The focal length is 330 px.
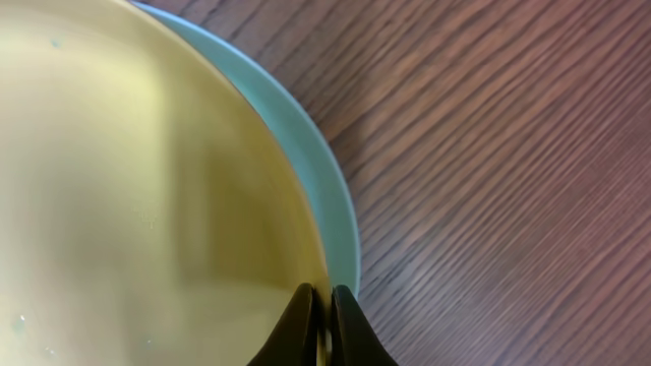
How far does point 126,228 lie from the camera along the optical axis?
126 millimetres

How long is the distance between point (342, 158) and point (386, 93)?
0.113ft

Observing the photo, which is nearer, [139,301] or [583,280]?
[139,301]

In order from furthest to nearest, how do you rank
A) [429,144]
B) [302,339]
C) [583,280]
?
[583,280] → [429,144] → [302,339]

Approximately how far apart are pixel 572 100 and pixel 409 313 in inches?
5.37

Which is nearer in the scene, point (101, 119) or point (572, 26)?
point (101, 119)

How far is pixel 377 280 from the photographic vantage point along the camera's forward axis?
162mm

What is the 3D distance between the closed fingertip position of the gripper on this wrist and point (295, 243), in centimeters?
3.3

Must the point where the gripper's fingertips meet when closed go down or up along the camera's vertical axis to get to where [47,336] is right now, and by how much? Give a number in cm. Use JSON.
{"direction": "down", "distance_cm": 2.6}

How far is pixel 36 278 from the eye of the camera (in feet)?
0.41

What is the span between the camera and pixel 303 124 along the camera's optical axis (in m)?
0.14

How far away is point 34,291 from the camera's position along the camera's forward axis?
12.6cm

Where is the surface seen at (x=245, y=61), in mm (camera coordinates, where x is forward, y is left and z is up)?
(131, 31, 48)

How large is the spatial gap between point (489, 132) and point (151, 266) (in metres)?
0.16

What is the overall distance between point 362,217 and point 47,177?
0.410 ft

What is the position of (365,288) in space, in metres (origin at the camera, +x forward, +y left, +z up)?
(0.161, -0.021, -0.052)

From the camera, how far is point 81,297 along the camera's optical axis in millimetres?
129

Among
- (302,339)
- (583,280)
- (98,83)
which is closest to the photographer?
(302,339)

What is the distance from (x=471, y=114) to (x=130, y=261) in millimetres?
161

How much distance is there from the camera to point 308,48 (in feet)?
0.44

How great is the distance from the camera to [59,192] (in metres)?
0.12

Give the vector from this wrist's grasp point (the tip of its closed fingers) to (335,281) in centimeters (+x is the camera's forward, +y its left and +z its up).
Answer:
(6.3, -0.6, -1.3)

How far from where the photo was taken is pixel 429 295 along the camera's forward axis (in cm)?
16.9

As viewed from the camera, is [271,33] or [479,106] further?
[479,106]

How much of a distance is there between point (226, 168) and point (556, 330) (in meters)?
0.21

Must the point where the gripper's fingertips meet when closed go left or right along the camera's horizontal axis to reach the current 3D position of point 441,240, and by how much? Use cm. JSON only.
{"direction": "right", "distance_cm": 6.0}

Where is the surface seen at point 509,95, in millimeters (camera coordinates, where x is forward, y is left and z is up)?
(158, -90, 42)
